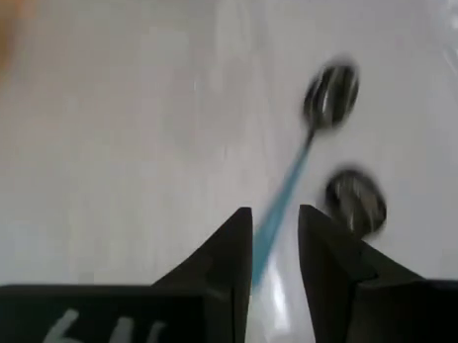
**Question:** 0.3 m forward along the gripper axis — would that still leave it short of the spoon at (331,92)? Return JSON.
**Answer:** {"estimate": false}

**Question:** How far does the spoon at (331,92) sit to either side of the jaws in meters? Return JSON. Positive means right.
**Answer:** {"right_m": 0.058}

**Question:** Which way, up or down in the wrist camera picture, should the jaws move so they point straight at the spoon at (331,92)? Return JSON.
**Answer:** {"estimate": "up"}

